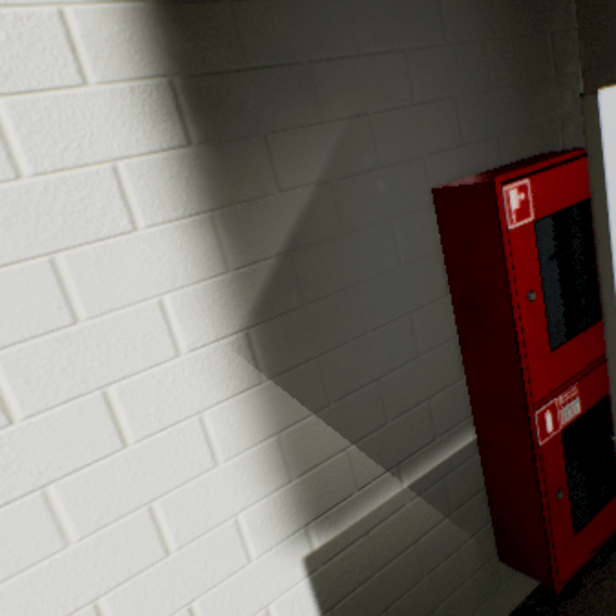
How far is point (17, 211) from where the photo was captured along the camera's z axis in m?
1.35

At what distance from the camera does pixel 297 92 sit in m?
1.70

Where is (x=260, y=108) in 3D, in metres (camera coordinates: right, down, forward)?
(-0.12, -0.54, 1.64)

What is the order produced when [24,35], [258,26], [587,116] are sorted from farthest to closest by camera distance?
[258,26] → [587,116] → [24,35]

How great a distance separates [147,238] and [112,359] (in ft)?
1.01

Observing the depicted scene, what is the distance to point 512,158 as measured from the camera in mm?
2233

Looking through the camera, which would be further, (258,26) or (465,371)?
(465,371)

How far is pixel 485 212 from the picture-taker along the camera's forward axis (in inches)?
72.8

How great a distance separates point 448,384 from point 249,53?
1.29m

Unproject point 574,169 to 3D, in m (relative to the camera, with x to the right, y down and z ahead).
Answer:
(0.94, -0.49, 1.99)

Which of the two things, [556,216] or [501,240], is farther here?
[556,216]

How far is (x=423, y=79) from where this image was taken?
6.41 feet

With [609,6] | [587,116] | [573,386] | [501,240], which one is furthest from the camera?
[609,6]

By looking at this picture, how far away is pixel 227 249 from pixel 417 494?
1.14 metres

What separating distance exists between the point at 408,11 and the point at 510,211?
0.72 m

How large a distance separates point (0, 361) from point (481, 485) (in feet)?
5.80

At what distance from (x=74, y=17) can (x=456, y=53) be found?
4.05 feet

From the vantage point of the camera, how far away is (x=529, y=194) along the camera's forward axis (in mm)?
1861

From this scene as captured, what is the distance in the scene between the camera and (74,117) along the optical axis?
1402mm

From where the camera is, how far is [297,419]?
1.78 m

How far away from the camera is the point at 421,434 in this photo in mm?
2075

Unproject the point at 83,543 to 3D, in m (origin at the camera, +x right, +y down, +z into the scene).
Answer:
(-0.54, 0.58, 1.47)

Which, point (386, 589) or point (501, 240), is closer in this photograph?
point (501, 240)
